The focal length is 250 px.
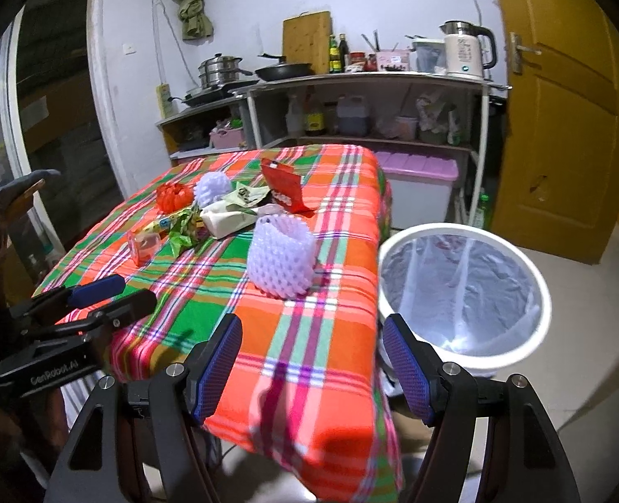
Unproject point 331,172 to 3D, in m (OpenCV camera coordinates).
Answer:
(0.040, -0.143, 0.443)

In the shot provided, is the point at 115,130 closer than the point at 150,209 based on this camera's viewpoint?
No

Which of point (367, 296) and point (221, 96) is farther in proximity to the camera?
point (221, 96)

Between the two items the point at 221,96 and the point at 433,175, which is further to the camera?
the point at 221,96

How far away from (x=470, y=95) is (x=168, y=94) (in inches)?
67.08

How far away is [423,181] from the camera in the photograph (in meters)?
0.940

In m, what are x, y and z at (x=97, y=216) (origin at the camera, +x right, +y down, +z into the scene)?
(-2.188, -0.367, 1.920)

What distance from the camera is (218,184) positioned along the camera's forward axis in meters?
0.327

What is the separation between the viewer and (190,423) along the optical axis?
59mm

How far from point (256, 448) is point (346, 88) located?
1.440 m

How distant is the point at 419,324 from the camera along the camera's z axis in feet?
1.308

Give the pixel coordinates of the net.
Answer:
(281, 262)

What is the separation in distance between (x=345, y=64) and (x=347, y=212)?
120.5 cm

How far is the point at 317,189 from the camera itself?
0.384 m

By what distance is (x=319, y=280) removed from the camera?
226 mm

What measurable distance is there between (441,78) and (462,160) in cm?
54.4

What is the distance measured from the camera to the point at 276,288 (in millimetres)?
204

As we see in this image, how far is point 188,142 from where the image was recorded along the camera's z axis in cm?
137.9
